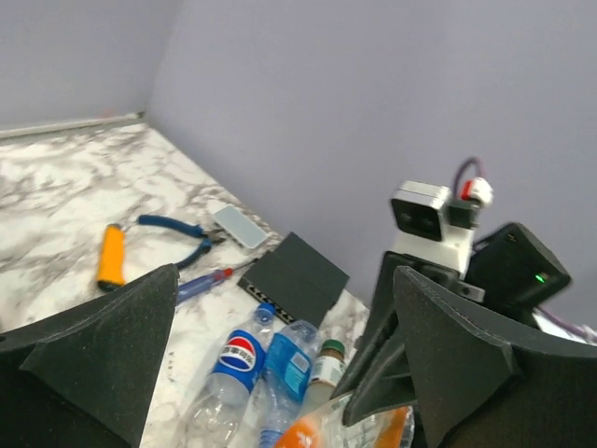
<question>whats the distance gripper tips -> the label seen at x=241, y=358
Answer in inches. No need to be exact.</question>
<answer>About 14 inches.</answer>
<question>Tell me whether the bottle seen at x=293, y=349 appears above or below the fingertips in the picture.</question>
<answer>Below.</answer>
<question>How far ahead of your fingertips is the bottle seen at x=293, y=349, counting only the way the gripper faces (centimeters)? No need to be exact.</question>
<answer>About 13 centimeters.</answer>
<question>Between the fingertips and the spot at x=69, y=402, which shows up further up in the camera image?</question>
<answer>The fingertips.</answer>
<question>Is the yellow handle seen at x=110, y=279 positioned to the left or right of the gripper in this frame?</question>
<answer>Left.</answer>
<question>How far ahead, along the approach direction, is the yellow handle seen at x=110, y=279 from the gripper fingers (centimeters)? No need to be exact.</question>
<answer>About 18 centimeters.</answer>
